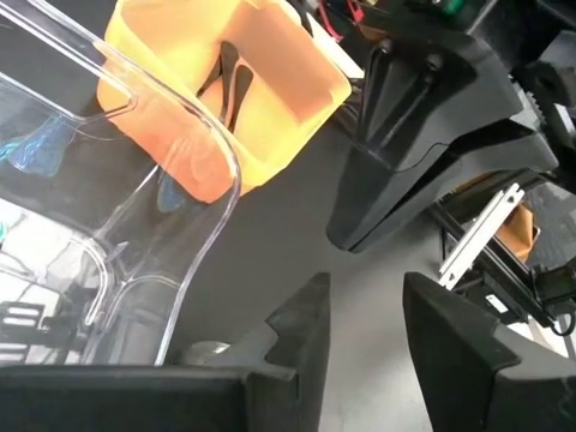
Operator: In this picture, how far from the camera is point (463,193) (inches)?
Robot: About 19.5 in.
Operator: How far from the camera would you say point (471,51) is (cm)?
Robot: About 10.5 cm from the camera.
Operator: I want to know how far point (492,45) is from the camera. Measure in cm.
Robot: That's 11.2 cm.
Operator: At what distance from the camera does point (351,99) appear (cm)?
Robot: Estimated at 44.0 cm.
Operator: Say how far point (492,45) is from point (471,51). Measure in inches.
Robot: I'd say 0.6 in.
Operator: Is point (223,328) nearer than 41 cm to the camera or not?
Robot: yes
